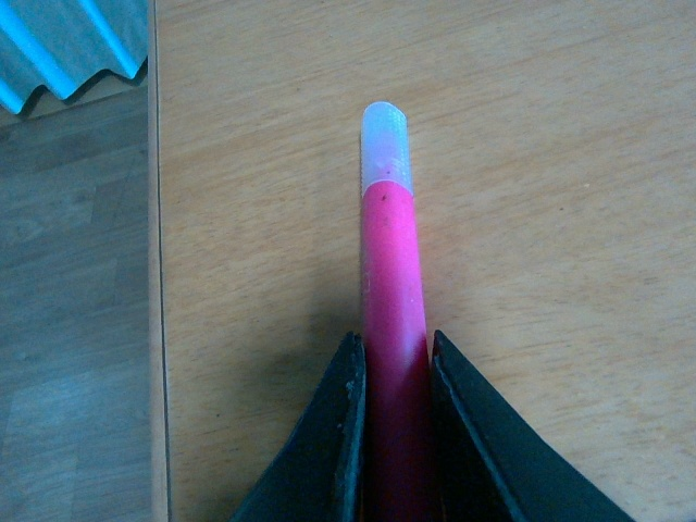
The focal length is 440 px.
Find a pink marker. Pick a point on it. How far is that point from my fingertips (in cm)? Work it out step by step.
Where the fingertips would meet: at (385, 359), depth: about 10.2 cm
Pink marker: at (402, 494), depth: about 7.8 cm
Forward = object depth - fingertip depth = 7.8 - 10.2 = -2.4 cm
Right of the fingertips: about 0.1 cm
Down from the fingertips: about 1.9 cm
Total distance = sqrt(forward^2 + right^2 + down^2) = sqrt((-2.4)^2 + 0.1^2 + 1.9^2) = 3.1 cm
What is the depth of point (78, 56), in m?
1.047
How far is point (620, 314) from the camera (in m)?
0.109
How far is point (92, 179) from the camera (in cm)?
93.9
